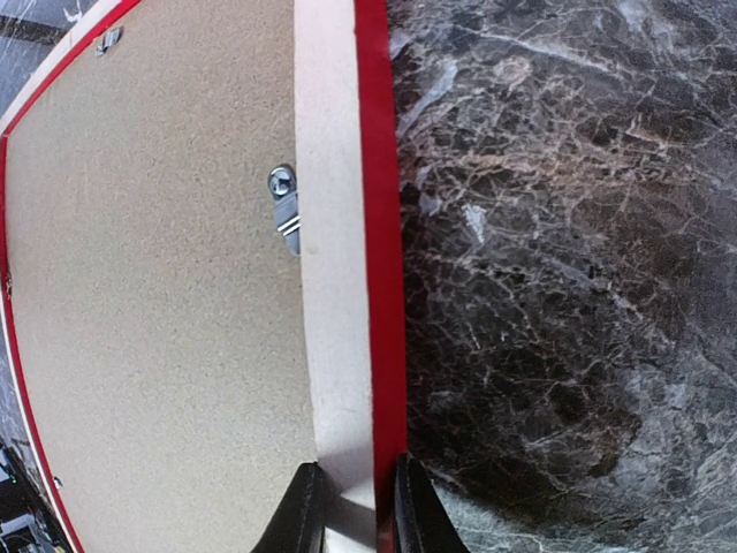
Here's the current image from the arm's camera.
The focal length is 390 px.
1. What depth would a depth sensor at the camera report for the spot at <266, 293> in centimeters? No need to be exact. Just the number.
10
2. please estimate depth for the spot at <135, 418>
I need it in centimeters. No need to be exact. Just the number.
15
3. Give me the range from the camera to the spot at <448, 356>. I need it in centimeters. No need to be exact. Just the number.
9
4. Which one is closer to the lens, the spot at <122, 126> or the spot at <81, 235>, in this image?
spot at <122, 126>
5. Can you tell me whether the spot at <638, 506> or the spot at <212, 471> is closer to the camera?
spot at <638, 506>
